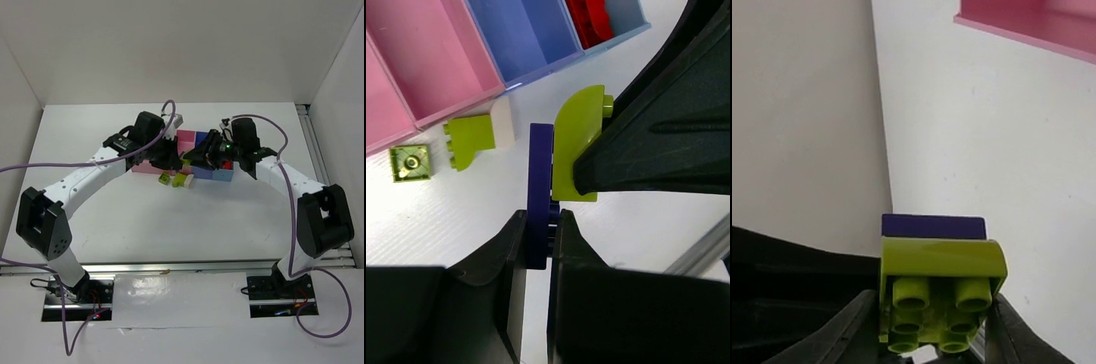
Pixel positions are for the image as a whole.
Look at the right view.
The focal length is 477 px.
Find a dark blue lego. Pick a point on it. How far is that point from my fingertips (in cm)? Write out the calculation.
Where the fingertips would meet: pixel (933, 302), depth ≈ 14.9 cm
Dark blue lego: pixel (934, 226), depth ≈ 14.1 cm
Forward = object depth − fingertip depth = 14.1 − 14.9 = -0.8 cm
Right of the fingertips ≈ 0.1 cm
Down from the fingertips ≈ -2.3 cm
Straight-line distance = √(forward² + right² + down²) = √((-0.8)² + 0.1² + (-2.3)²) = 2.4 cm
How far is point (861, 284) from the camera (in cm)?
17.5
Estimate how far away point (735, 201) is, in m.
0.704
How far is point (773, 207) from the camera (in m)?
0.733
